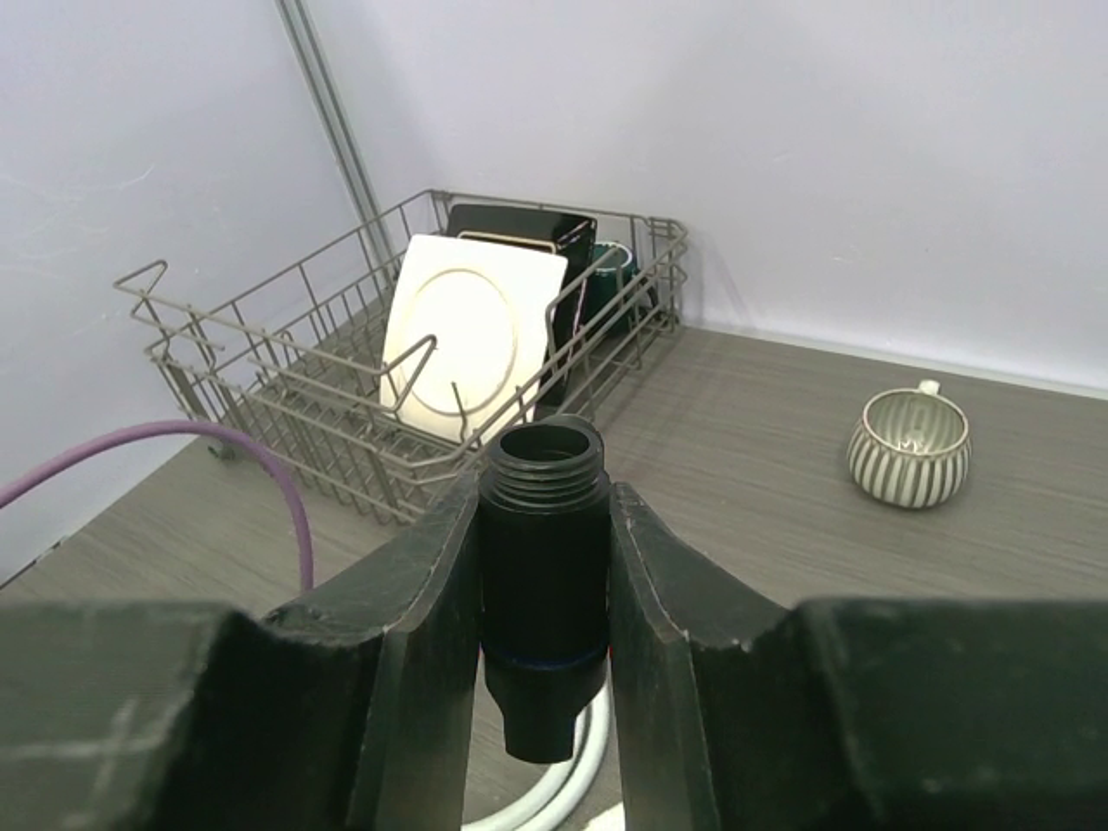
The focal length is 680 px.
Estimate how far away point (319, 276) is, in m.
1.074
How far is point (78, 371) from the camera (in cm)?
82.1
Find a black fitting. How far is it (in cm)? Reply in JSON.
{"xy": [544, 515], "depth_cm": 11.5}
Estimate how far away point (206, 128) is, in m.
0.880
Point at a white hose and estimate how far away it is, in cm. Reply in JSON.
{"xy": [563, 786], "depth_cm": 47.6}
